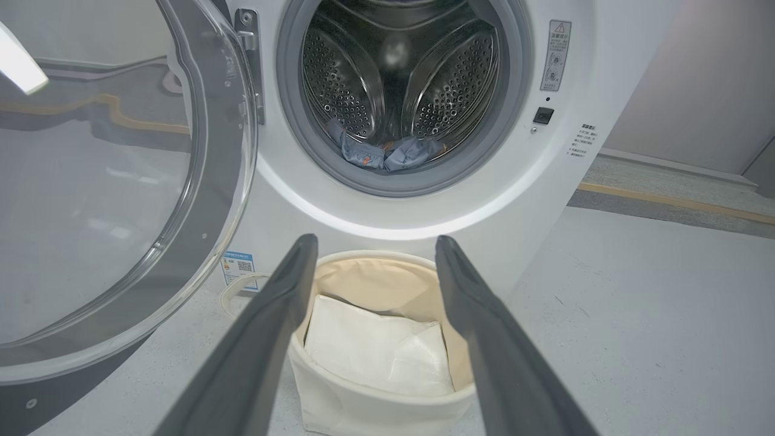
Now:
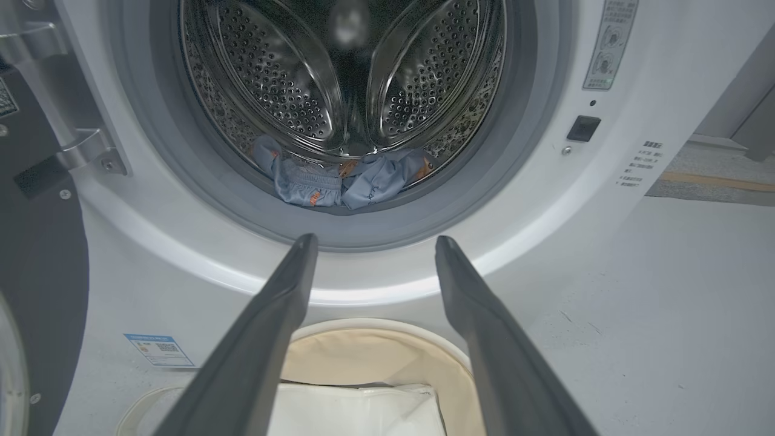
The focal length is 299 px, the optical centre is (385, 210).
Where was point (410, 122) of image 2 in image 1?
[435, 129]
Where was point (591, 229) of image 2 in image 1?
[555, 190]
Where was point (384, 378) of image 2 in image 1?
[401, 309]
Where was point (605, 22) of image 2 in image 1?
[550, 50]
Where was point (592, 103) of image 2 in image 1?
[547, 99]
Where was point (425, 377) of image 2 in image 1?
[432, 313]
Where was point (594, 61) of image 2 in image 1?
[545, 73]
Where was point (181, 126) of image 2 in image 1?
[302, 98]
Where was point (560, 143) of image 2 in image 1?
[529, 125]
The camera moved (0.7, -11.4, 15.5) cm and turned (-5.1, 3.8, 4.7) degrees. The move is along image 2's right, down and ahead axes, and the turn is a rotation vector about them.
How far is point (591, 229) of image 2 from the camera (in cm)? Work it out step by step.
Same point in image 1: (555, 190)
Lens distortion: small
Corrected for the turn = (555, 190) rotated by (5.1, -3.8, -4.7) degrees = (528, 151)
Disparity in y = 151 - 229 = -78 px
Pixels from centre = 151 - 210 = -59 px
Depth = (focal length * move down - pixels from centre * move ahead) / disparity = (299 * (-11.4) - (-59) * 15.5) / (-78) = (-3408.6 - (-914.5)) / (-78) = -2494.1 / (-78) = 32.0 cm
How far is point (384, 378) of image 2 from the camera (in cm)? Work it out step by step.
Same point in image 1: (401, 309)
Lens distortion: small
Corrected for the turn = (401, 309) rotated by (5.1, -3.8, -4.7) degrees = (388, 279)
Disparity in y = 279 - 378 = -99 px
Pixels from centre = 279 - 210 = 69 px
Depth = (focal length * move down - pixels from centre * move ahead) / disparity = (299 * (-11.4) - 69 * 15.5) / (-99) = (-3408.6 - 1069.5) / (-99) = -4478.1 / (-99) = 45.2 cm
